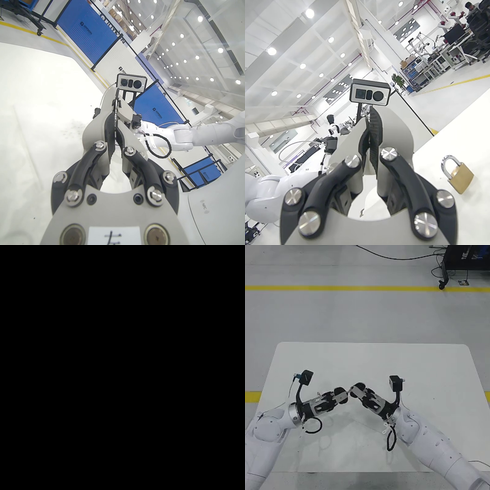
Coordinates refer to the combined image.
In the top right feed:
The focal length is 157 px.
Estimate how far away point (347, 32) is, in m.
5.077
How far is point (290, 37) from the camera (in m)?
3.721
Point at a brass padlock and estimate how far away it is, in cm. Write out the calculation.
Location: (458, 176)
Opposite edges: (448, 180), (465, 164)
Size in the image = sqrt((465 - 448)^2 + (180 - 164)^2) = 23 px
Physical size: about 4.2 cm
Distance from the camera = focal length * physical size / size in the image = 157 * 4.2 / 23 = 28.7 cm
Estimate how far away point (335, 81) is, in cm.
611.3
